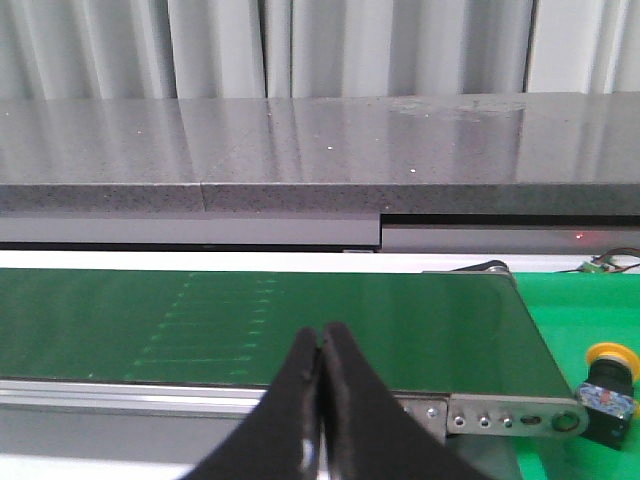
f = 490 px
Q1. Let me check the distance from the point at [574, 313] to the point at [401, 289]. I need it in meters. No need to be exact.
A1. 0.20 m

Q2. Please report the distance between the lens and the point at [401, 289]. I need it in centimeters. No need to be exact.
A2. 41 cm

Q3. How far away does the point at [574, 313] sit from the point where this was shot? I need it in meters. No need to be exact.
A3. 0.48 m

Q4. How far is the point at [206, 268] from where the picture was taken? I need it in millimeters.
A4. 593 mm

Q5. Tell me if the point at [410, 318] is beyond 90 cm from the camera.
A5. No

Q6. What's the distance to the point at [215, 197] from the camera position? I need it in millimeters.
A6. 593 mm

